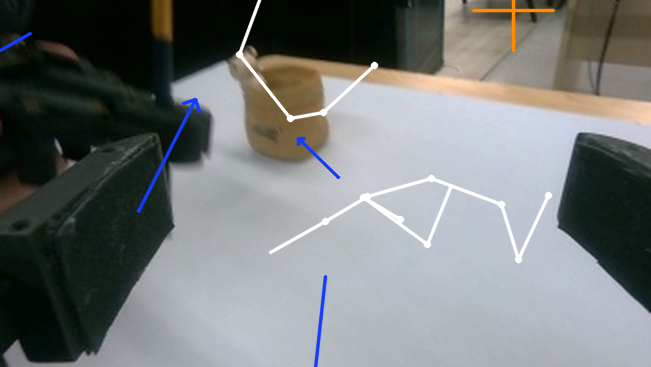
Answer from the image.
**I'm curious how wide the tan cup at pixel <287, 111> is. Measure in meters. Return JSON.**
{"estimate_m": 0.077}

